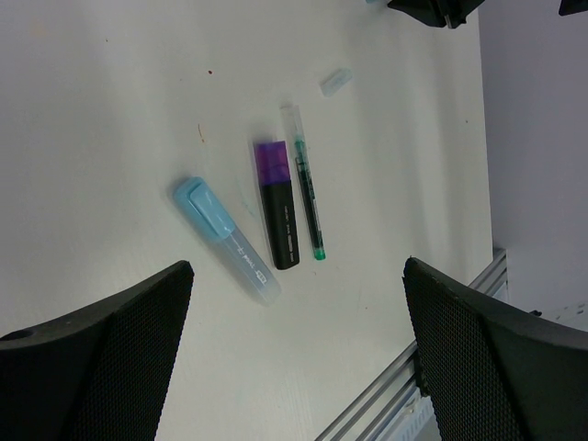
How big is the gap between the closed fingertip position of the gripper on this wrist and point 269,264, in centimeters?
15.7

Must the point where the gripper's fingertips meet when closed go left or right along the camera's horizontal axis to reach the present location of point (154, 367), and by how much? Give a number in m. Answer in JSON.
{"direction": "left", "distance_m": 0.043}

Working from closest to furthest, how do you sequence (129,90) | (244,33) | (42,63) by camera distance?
(42,63) → (129,90) → (244,33)

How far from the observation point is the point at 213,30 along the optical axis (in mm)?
259

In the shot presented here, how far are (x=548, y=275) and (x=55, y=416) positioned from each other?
843 mm

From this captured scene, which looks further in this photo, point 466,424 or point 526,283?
point 526,283

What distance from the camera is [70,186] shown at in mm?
199

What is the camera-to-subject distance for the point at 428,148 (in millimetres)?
498

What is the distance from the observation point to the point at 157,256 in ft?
0.77

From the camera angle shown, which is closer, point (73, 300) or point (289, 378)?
point (73, 300)

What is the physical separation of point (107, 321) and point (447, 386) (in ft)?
0.31

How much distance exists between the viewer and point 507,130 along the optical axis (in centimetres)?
68.6

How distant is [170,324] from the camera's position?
12.5 cm

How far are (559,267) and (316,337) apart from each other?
59.9 centimetres

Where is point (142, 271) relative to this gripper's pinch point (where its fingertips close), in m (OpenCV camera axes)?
(-0.098, 0.013, 0.080)

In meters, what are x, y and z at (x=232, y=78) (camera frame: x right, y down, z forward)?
(-0.050, -0.109, 0.271)

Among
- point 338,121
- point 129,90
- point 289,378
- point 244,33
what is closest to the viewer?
point 129,90

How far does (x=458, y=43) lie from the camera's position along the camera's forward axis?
1.835ft

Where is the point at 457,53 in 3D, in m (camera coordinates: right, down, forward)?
(0.248, -0.264, 0.558)

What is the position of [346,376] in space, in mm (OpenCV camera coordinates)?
(51, 165, 385)

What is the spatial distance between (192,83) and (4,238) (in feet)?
0.48

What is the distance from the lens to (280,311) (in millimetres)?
314

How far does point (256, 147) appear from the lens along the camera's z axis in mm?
289

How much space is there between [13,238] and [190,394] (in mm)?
153

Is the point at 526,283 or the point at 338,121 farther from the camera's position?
the point at 526,283

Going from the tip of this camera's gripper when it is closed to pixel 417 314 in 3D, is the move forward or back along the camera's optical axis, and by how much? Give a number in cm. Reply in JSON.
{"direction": "back", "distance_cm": 1.9}
